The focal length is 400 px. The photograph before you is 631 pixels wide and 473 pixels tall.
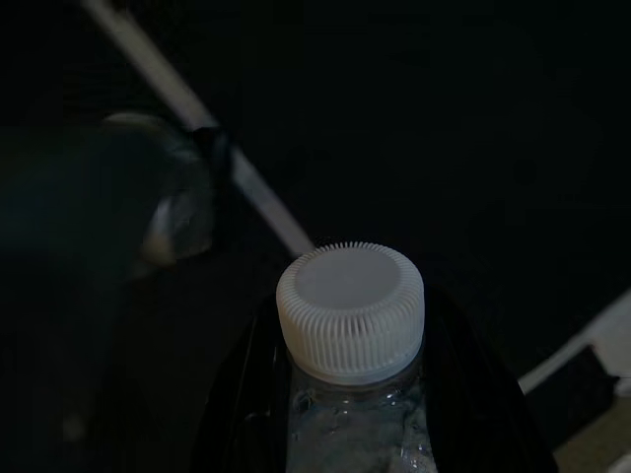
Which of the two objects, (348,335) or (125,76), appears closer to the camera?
(348,335)

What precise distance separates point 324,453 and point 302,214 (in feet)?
1.733

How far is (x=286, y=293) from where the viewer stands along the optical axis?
78mm

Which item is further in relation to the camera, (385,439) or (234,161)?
(234,161)

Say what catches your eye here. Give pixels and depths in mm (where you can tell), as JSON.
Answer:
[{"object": "clear water bottle", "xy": [355, 414]}, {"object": "white ribbed cap", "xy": [351, 307], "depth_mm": 71}]

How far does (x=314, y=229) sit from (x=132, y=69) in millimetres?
331

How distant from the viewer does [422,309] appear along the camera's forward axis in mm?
76

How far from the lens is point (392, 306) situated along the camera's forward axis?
0.071 metres

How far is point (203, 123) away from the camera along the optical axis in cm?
55.0

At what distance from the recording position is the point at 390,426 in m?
0.075

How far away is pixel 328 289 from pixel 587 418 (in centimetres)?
94.2

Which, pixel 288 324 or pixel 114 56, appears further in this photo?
pixel 114 56

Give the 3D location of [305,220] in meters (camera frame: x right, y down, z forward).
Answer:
(-0.011, -0.019, 0.600)

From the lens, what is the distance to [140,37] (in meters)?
0.523

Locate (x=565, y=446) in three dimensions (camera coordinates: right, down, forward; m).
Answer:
(0.481, 0.406, 0.750)

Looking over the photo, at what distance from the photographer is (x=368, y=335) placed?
0.069 meters

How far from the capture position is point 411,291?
0.245 ft

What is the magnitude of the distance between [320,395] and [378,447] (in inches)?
0.56
